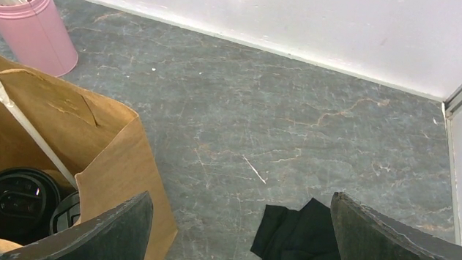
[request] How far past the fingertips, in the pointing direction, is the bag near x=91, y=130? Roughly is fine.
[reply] 13cm in the pointing direction.
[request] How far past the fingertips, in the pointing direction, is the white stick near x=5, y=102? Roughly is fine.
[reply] 15cm in the pointing direction.
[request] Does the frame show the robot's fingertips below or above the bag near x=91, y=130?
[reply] In the frame, the robot's fingertips are below the bag near x=91, y=130.
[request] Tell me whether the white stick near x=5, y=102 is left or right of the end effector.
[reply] Hmm, left.
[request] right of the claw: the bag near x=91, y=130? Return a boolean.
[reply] False
